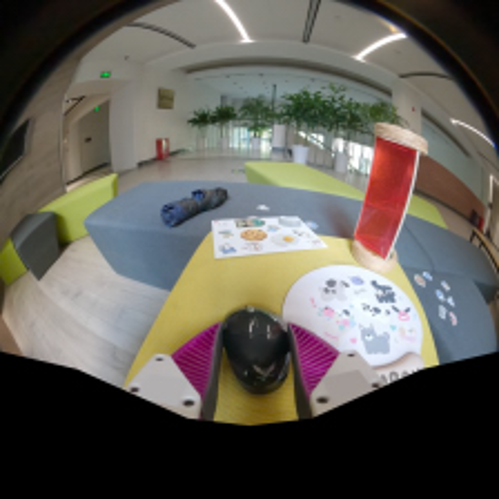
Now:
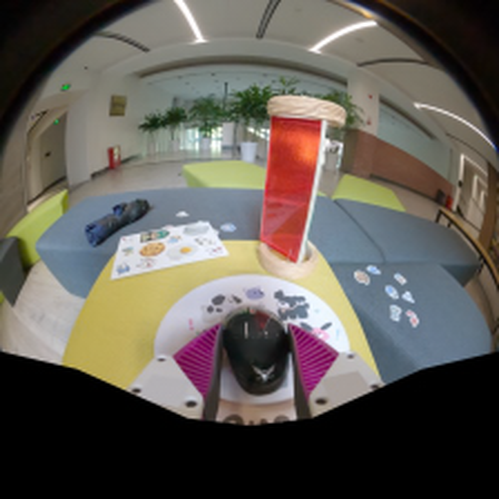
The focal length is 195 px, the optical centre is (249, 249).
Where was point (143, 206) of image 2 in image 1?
[223, 194]
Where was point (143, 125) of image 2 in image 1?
[192, 120]
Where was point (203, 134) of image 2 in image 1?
[253, 134]
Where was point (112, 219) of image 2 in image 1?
[193, 203]
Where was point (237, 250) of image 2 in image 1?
[333, 244]
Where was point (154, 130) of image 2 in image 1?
[203, 126]
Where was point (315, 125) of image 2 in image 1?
[411, 154]
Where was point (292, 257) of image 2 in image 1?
[382, 254]
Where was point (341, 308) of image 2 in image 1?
[413, 299]
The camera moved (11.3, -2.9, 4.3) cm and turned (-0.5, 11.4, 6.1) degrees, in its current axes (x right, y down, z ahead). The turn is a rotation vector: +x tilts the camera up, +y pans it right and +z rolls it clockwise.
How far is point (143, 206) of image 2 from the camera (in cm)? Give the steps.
In image 1: (223, 194)
Lens distortion: too large to triangulate
Depth ≈ 54.5 cm
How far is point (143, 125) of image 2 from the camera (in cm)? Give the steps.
In image 1: (192, 120)
Lens distortion: too large to triangulate
Depth ≈ 462.9 cm
